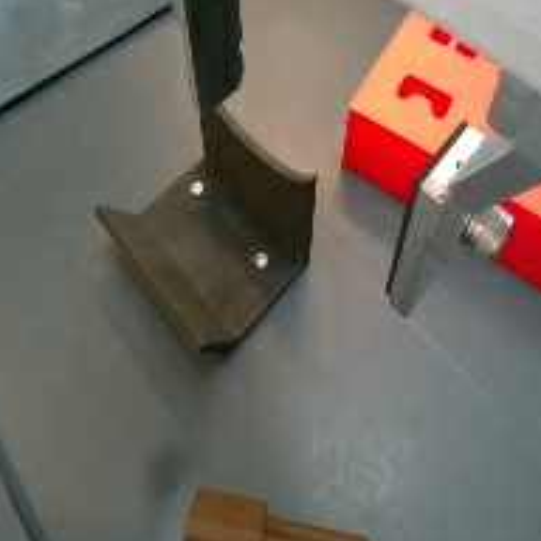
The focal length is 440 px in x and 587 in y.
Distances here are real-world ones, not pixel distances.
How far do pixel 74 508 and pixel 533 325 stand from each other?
32.6 cm

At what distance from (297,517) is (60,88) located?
36.9 cm

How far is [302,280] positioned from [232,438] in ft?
0.338

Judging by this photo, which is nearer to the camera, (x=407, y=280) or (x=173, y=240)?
(x=407, y=280)

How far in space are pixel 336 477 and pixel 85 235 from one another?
23.7 centimetres

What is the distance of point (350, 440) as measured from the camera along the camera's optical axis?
0.284 meters

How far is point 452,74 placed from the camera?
36.2 centimetres

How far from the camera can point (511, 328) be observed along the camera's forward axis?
31.7cm

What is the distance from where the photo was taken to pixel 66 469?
27.9 cm

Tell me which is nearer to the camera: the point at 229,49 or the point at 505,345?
the point at 229,49

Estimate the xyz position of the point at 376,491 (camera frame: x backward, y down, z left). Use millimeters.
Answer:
(-271, 103, -65)

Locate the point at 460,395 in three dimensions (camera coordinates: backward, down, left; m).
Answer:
(-0.296, 0.064, -0.130)

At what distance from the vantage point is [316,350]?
1.023 ft

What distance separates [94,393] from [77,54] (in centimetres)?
27.3

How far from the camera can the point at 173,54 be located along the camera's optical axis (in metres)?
0.452

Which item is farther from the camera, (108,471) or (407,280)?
(108,471)

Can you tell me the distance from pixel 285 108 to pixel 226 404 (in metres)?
0.225

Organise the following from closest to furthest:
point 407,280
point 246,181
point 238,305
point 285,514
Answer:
point 407,280
point 285,514
point 238,305
point 246,181

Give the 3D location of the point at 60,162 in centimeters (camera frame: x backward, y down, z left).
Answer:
(-38.9, -7.2, 18.5)

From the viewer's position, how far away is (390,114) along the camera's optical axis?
1.121 feet

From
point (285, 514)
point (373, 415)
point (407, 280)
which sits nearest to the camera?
point (407, 280)

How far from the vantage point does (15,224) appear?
0.361 metres

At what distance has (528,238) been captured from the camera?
313 mm
